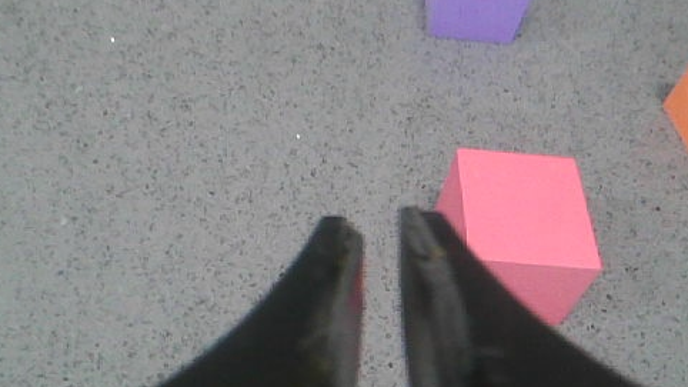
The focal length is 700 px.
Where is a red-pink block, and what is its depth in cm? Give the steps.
Pixel: (516, 206)
Edges: (471, 149), (591, 280)
Apparent size = sqrt((591 - 471)^2 + (280 - 149)^2) = 178 px
Physical size ≈ 8.0 cm
Distance = focal length * physical size / apparent size = 700 * 8.0 / 178 = 31.5 cm
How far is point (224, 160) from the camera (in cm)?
39.0
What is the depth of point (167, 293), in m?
0.335
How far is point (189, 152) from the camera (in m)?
0.391
